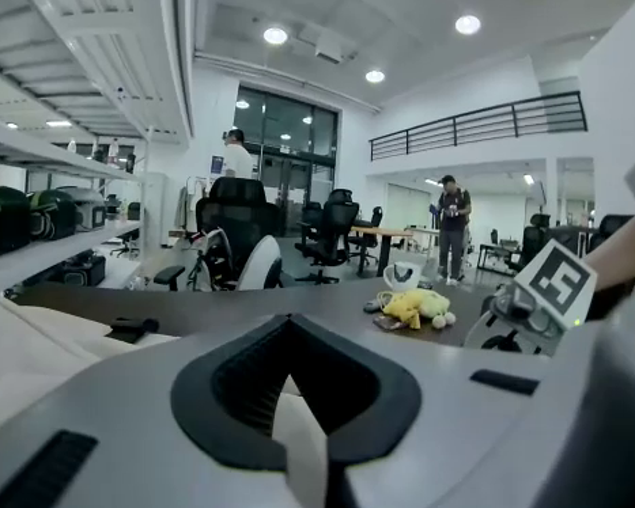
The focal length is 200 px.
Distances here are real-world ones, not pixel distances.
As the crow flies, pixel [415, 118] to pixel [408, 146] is 830 mm.
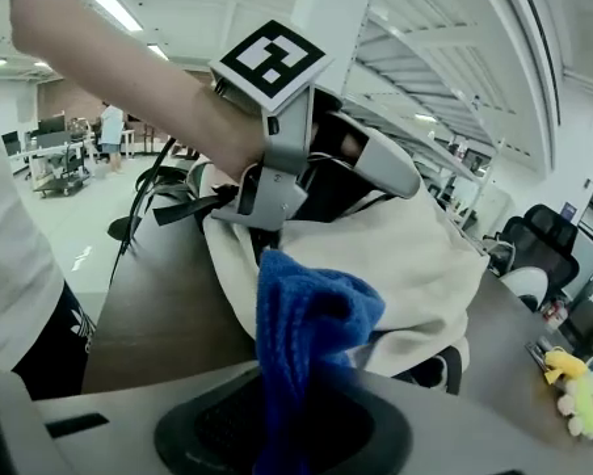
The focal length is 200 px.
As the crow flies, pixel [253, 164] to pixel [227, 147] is 24 mm.
